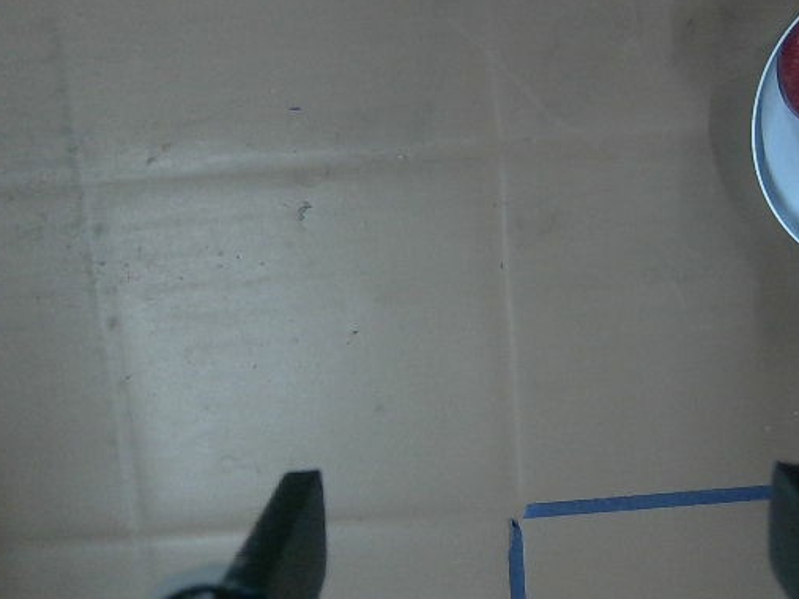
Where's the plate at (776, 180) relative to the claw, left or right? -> right
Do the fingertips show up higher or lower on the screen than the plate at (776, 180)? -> lower
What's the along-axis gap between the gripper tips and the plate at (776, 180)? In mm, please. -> 288 mm
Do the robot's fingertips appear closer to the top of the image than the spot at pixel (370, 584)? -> yes
